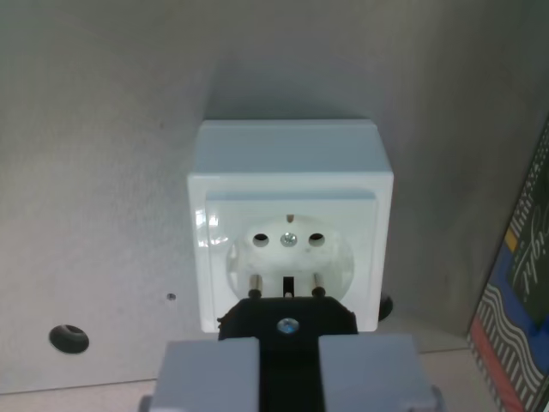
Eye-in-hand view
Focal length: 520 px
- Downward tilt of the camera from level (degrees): 62°
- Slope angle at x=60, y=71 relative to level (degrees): 0°
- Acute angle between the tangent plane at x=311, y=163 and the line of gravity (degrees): 2°
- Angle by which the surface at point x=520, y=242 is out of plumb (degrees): 1°
